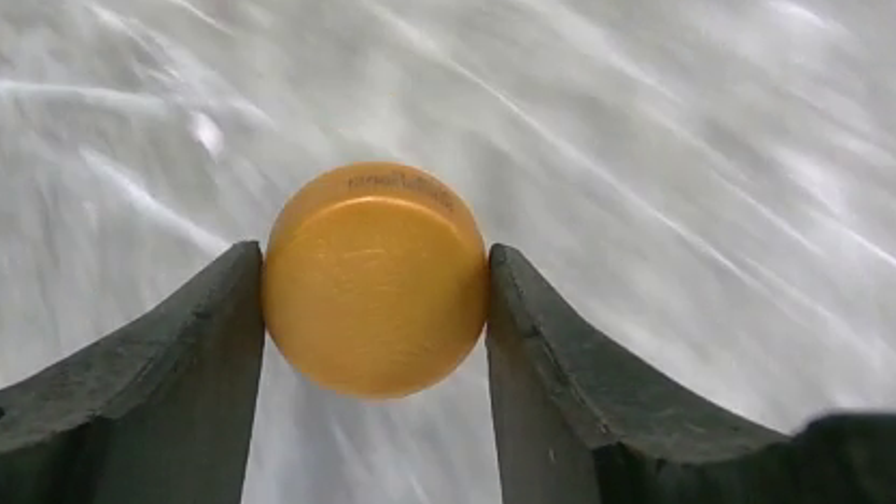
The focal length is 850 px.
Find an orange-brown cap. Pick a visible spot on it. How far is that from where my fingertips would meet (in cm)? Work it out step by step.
Where the fingertips would meet: at (373, 266), depth: about 14.9 cm
Orange-brown cap: at (373, 276), depth: about 13.9 cm
Ahead = object depth - fingertip depth = 13.9 - 14.9 = -1.0 cm
Right of the fingertips: about 0.0 cm
Down from the fingertips: about 0.0 cm
Distance = sqrt(ahead^2 + right^2 + down^2) = sqrt((-1.0)^2 + 0.0^2 + 0.0^2) = 1.0 cm
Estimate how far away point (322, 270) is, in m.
0.138
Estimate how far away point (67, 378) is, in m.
0.087
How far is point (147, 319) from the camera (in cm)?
10.6
